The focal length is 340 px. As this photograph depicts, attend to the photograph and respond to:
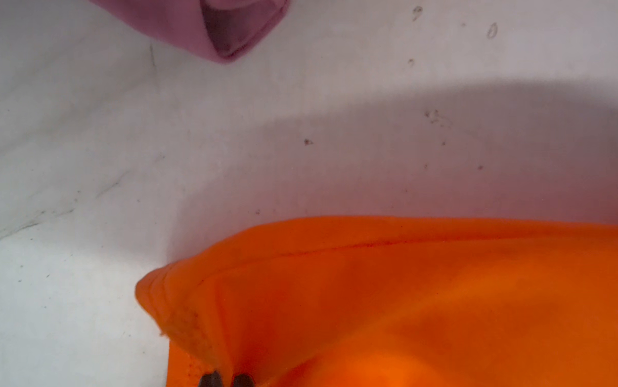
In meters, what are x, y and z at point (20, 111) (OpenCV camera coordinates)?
(-0.106, -0.028, 0.107)

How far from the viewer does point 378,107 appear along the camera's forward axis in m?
0.11

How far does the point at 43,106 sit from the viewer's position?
0.11 m

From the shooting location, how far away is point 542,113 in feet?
0.38

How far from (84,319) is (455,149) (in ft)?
0.48

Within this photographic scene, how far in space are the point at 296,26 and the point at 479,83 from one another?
5.5 cm

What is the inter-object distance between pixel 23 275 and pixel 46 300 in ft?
0.04

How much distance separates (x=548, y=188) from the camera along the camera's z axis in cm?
12.0

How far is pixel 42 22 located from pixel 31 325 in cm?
11.3

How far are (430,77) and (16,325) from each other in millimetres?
180

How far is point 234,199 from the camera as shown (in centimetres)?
11.7

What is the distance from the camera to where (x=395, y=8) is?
0.357 ft

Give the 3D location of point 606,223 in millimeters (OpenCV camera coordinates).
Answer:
(84, 8, 123)

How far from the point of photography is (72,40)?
0.10 meters

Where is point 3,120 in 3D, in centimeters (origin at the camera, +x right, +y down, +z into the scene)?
(-11.3, -2.6, 10.8)

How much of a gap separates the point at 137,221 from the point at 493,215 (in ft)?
0.39

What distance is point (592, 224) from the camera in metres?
0.12

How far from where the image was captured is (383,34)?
110mm
